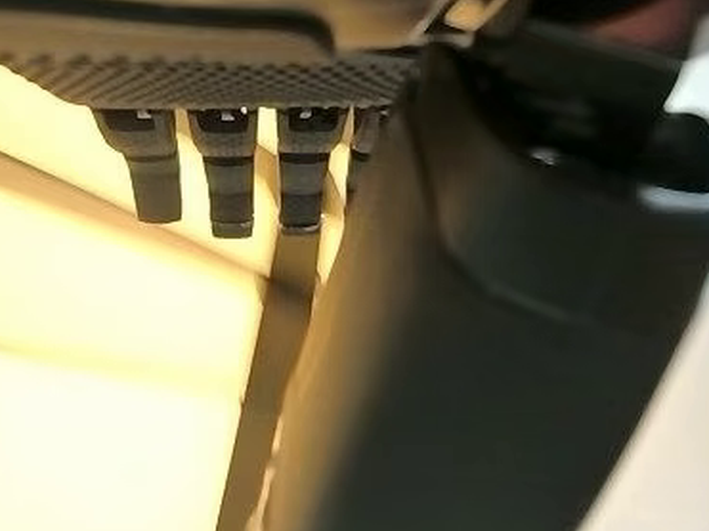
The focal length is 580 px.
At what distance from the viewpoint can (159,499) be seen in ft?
2.289

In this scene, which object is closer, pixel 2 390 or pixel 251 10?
pixel 251 10

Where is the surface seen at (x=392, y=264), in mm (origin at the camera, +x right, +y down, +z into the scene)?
(4, 0, 63)

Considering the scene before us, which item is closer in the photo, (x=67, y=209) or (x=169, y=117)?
(x=169, y=117)

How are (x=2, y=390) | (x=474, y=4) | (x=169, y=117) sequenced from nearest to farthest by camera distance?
(x=474, y=4) < (x=169, y=117) < (x=2, y=390)

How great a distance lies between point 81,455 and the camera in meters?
0.609

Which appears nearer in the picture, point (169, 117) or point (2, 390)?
point (169, 117)

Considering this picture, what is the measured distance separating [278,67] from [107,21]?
0.021 m

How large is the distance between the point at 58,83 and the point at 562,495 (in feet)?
0.269

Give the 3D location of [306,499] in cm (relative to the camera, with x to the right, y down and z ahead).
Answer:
(-0.7, 3.1, 7.7)

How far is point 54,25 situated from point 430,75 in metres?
0.039

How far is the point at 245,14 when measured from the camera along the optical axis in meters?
0.057

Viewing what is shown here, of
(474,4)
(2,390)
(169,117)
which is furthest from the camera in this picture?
(2,390)

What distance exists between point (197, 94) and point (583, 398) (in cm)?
6.1

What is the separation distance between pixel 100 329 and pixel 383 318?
628mm

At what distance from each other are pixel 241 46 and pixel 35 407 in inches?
24.32

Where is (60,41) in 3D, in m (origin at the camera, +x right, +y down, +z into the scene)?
(-0.033, -0.025, 0.061)

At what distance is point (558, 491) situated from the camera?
0.231 feet

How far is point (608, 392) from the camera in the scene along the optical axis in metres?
0.064

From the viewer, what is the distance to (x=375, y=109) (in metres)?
0.093

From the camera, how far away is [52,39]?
60 mm

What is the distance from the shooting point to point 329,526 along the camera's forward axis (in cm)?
7.6

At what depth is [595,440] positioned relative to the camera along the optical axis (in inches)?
2.64
